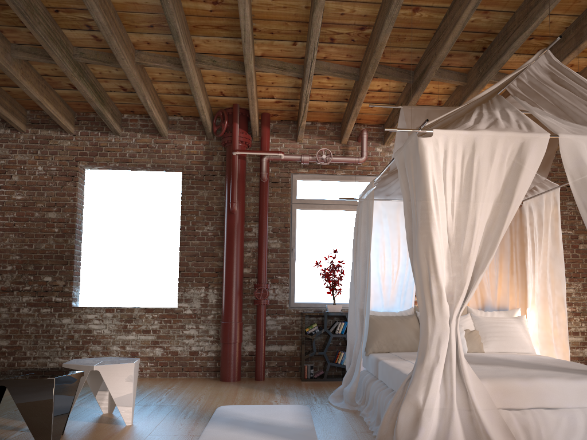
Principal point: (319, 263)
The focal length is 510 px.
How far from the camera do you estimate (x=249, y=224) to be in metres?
6.59

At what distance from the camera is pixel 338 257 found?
676cm

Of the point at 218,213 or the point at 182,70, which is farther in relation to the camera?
the point at 218,213

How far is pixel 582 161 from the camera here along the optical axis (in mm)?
3270

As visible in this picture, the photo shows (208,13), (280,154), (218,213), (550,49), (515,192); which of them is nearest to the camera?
(515,192)

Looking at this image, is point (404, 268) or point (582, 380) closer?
point (582, 380)

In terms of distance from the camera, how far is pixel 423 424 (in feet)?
9.83

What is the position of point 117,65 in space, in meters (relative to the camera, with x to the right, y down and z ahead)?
(-2.04, -2.00, 5.09)

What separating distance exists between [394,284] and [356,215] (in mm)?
840

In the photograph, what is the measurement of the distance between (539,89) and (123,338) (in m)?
5.33

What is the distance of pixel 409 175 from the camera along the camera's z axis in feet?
11.2

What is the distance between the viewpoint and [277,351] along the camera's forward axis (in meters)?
6.51

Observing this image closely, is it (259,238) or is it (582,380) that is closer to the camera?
(582,380)

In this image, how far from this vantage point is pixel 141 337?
6.37 meters

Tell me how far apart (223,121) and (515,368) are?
14.7ft

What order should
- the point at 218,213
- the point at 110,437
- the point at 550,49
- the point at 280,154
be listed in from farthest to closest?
the point at 218,213 > the point at 280,154 > the point at 550,49 > the point at 110,437

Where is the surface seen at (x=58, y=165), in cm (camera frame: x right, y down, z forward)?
(-332, -124, 643)

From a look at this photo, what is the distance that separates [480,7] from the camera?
14.1 ft

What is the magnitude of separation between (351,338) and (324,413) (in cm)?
104

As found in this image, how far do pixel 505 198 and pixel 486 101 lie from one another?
1.11 meters

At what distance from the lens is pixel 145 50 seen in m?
5.02

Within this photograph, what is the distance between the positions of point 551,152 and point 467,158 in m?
1.87

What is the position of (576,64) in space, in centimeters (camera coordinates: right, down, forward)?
(266, -206, 523)
